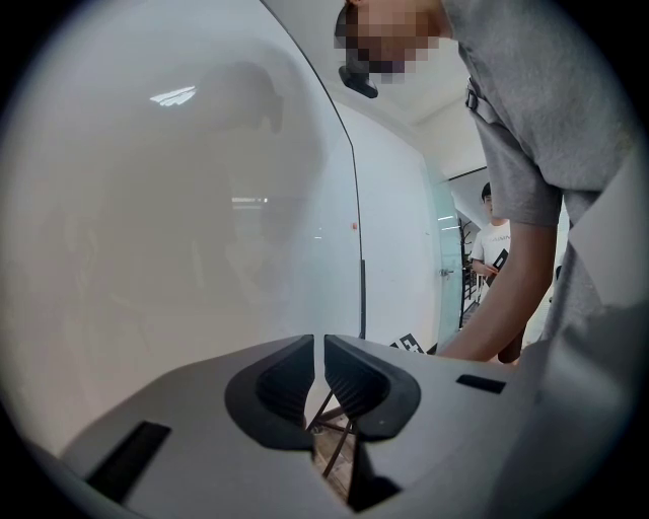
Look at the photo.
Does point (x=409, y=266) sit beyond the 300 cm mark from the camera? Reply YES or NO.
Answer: NO
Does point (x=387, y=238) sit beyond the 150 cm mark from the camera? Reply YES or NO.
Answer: NO
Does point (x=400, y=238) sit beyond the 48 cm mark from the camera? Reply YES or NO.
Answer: YES
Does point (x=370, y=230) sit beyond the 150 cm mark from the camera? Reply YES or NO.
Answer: NO
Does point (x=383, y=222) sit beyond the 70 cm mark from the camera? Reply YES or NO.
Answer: YES
